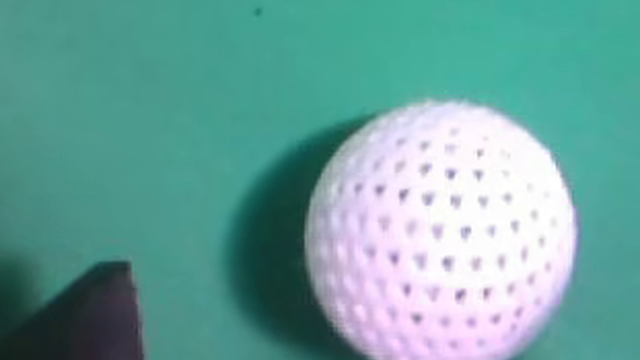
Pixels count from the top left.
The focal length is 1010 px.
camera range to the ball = 13.5 centimeters
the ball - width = 3.8 centimeters
